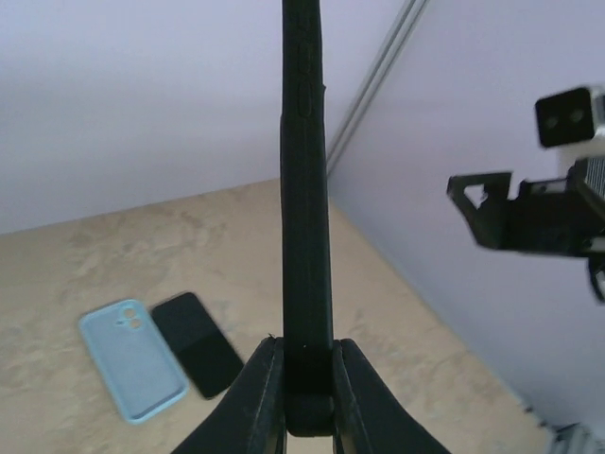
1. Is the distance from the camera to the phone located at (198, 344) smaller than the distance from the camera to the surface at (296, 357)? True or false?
false
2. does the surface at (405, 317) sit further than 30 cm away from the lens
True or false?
true
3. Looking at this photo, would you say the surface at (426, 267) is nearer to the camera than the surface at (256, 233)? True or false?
false
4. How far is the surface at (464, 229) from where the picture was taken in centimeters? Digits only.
73.0
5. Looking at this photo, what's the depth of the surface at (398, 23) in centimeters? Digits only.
69.4
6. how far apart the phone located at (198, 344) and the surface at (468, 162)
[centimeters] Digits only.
56.8
